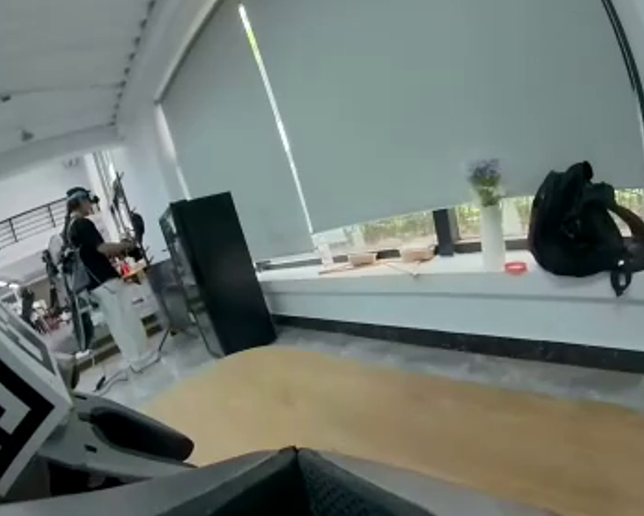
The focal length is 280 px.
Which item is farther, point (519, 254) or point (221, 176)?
point (221, 176)

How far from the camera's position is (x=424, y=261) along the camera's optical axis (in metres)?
1.35

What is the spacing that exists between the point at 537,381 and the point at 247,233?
7.354ft

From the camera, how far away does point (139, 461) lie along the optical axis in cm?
12.0

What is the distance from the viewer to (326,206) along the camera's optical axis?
1722mm

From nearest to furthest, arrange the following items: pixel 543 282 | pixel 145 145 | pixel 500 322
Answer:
pixel 543 282, pixel 500 322, pixel 145 145

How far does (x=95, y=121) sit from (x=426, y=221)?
13.527 feet

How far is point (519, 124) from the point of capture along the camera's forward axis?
3.112ft

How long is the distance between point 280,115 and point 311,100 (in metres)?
0.28

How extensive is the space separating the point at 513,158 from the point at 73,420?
1.36m

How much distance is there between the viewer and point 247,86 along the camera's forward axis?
183.8 cm

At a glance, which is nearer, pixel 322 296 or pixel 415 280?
pixel 415 280

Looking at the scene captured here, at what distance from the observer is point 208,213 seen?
1.60 m

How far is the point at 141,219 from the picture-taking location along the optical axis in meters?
2.33

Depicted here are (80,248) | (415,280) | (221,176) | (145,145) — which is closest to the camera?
(415,280)

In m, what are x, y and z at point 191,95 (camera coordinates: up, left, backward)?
(1.533, 1.145, -2.322)

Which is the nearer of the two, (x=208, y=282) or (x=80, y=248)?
(x=208, y=282)

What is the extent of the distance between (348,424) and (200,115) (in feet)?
9.00

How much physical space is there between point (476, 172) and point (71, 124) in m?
4.28

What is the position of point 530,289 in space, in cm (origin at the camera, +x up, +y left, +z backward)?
(-8.5, -75.6, -89.9)

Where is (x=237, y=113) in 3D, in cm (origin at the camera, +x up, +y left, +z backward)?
(109.7, 60.5, -199.9)

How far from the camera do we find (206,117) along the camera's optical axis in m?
2.27

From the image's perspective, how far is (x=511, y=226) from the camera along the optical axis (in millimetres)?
1212
